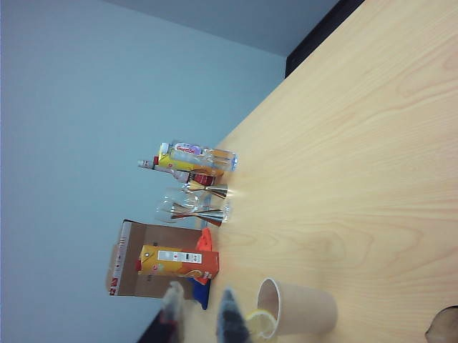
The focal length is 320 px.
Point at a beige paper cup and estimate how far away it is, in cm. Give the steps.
Position in the image: (303, 310)
Edge pixels: (262, 308), (334, 302)
Apparent span = √((334 - 262)² + (308 - 302)²) = 72 px
Real span ≈ 10.1 cm
Distance = focal length × real span / apparent span = 320 × 10.1 / 72 = 44.9 cm
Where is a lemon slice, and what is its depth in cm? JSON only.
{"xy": [261, 323], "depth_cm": 45.2}
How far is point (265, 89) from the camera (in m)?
2.484
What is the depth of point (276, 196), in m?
0.700
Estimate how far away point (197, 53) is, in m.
2.304
